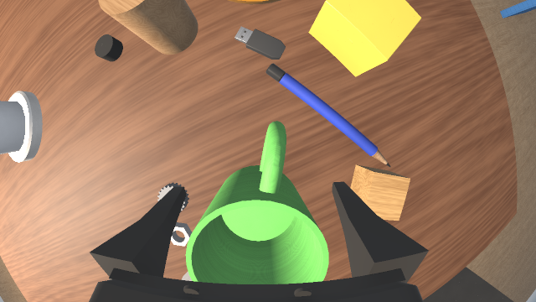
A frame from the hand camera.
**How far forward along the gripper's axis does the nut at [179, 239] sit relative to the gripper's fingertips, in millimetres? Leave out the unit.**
35

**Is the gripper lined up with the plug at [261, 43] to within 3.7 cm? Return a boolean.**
false

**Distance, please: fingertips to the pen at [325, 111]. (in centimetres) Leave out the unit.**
9.7

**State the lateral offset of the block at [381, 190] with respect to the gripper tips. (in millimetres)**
right 94

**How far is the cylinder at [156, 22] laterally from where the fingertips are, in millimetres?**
left 67

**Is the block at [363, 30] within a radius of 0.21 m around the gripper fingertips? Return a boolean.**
true

